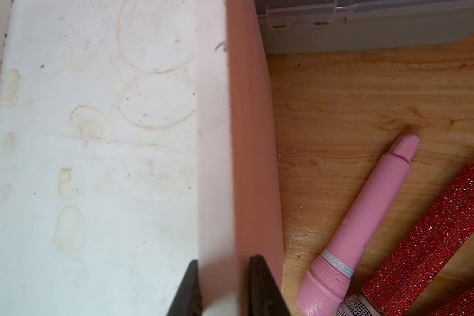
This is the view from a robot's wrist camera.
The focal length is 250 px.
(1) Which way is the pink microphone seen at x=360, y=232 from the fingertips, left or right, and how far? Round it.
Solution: Looks like 0.15 meters right.
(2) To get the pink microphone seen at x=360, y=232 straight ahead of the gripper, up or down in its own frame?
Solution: Shift down.
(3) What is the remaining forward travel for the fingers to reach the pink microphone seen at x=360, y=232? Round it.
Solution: The pink microphone seen at x=360, y=232: 0.14 meters.
